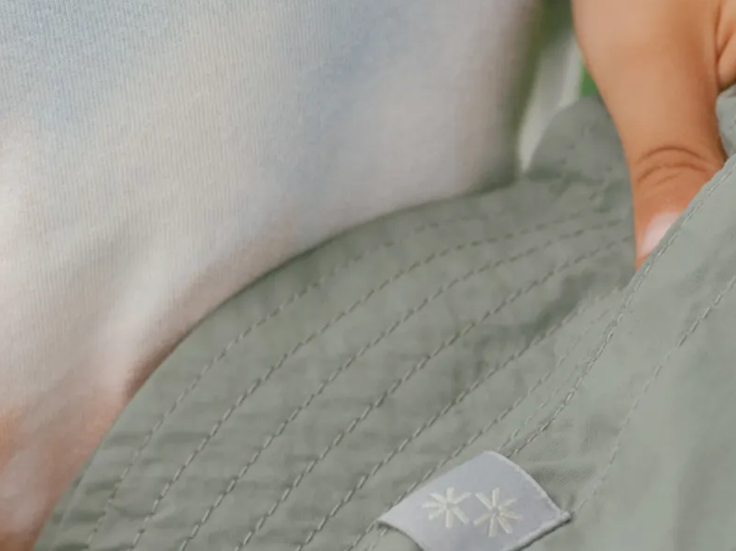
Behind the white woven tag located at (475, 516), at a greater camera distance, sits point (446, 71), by 113 millimeters.
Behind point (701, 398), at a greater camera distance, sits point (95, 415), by 93 millimeters.
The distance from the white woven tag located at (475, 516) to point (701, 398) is 49 millimeters.
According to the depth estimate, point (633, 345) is 580 millimeters from the camera.
